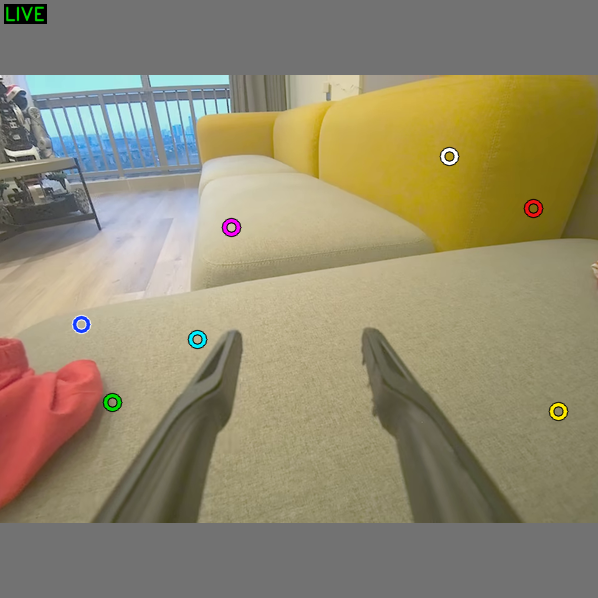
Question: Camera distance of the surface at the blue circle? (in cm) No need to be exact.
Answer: Approx. 37 centimeters

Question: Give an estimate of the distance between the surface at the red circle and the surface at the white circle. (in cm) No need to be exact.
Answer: Approx. 22 centimeters

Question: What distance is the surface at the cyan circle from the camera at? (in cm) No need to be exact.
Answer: Approx. 31 centimeters

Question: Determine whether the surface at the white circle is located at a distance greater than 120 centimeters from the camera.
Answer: No

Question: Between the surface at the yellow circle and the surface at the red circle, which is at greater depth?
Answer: The surface at the red circle

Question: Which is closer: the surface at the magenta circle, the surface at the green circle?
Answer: The surface at the green circle

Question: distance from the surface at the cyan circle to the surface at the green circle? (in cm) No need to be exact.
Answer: Approx. 9 centimeters

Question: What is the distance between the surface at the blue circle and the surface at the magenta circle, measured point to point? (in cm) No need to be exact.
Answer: Approx. 44 centimeters

